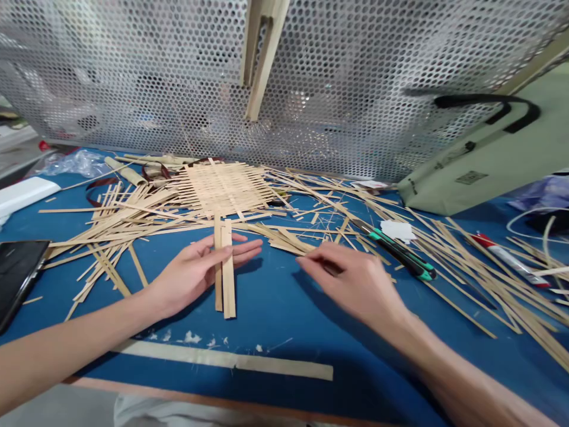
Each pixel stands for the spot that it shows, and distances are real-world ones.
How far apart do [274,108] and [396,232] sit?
0.441m

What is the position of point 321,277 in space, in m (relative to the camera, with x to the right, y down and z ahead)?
(0.042, 0.107, 0.256)

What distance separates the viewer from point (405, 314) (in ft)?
0.788

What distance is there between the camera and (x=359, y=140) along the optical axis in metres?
0.535

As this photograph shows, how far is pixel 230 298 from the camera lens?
9.35 inches

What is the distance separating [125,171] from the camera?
14.38 inches

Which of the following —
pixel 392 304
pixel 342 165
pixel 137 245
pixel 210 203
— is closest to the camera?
pixel 392 304

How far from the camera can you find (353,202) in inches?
21.43

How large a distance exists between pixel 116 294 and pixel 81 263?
0.097 m

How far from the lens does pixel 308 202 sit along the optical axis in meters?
0.506

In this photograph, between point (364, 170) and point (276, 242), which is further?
point (364, 170)

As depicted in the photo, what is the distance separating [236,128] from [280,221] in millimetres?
327

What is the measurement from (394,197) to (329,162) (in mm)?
216

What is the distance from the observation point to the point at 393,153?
22.92 inches

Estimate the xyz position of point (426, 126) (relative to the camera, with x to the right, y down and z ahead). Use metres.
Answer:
(0.294, -0.253, 0.516)

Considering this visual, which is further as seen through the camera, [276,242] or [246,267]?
[276,242]

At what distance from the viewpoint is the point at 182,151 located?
0.485 m

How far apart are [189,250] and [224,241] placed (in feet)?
0.166

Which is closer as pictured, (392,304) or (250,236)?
(392,304)

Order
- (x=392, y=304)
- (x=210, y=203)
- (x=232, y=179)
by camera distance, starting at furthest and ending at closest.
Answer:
(x=232, y=179) > (x=210, y=203) > (x=392, y=304)

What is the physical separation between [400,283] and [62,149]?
0.957 meters

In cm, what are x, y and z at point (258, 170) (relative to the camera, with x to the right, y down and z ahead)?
(-6.7, -14.3, 47.7)

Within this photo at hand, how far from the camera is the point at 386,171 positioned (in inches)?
24.98
